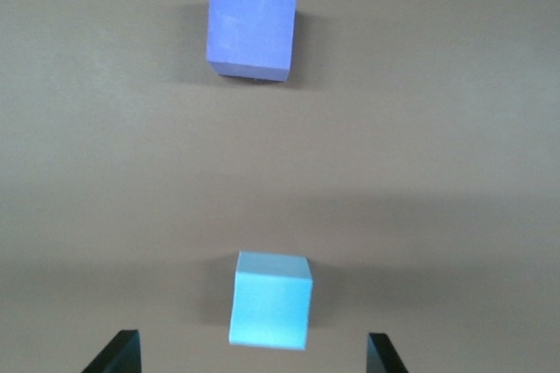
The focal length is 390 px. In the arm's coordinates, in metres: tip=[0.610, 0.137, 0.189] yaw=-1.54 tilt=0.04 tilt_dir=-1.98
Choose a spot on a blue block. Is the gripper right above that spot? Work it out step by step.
Blue block: pixel (253, 7)
Going straight down, the gripper lands at: (261, 237)
Offset right in the picture ≈ -0.001 m
Offset up in the picture ≈ 0.180 m
Picture right, in the arm's axes = (cos(yaw), sin(yaw)) = (cos(-1.54), sin(-1.54)) = (0.031, -1.000)
Picture up, in the arm's axes = (-sin(yaw), cos(yaw)) = (1.000, 0.031)
Move = offset right × picture right + offset up × picture up = -0.001 × (0.031, -1.000) + 0.180 × (1.000, 0.031) = (0.180, 0.007) m
Goal = tip + move = (0.610, 0.137) + (0.180, 0.007) = (0.790, 0.144) m
Distance to move = √(0.180² + 0.007²) = 0.180 m
Lined up (within 0.02 m)? 0.180 ≥ 0.02, so no
